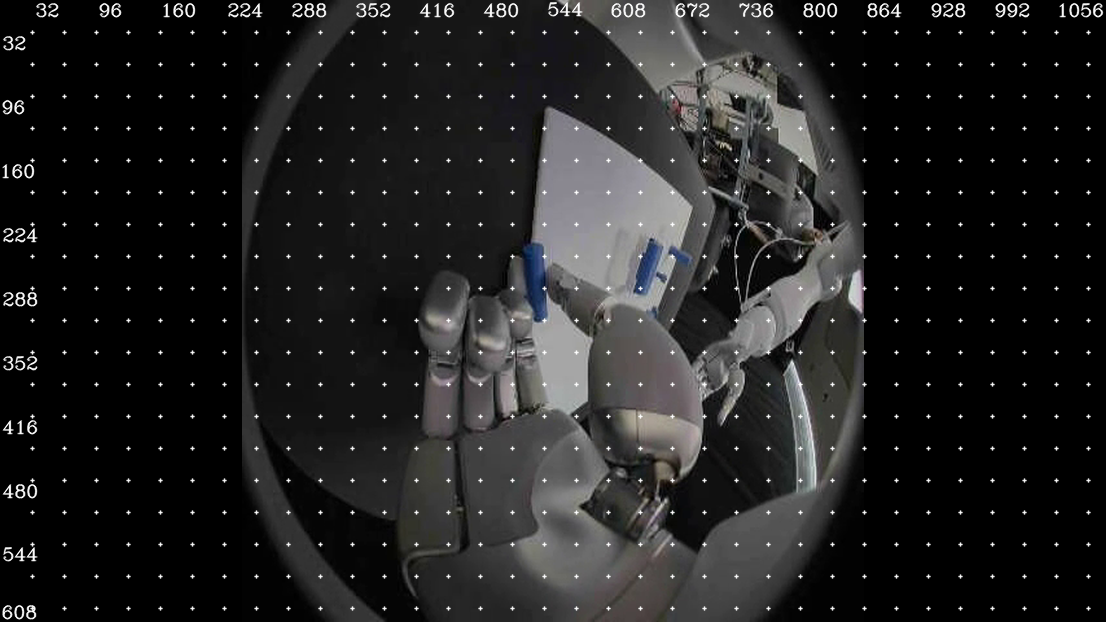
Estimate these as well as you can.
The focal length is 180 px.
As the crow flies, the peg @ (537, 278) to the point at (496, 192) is 0.06 m.
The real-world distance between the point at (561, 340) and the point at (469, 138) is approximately 0.18 m.
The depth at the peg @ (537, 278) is 0.13 m.
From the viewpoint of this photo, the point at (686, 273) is 0.47 m away.
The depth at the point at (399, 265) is 0.09 m.
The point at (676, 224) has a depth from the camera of 0.25 m.
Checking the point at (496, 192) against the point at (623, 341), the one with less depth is the point at (623, 341).
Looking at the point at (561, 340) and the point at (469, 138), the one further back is the point at (561, 340).
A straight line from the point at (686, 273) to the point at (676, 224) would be 0.31 m long.
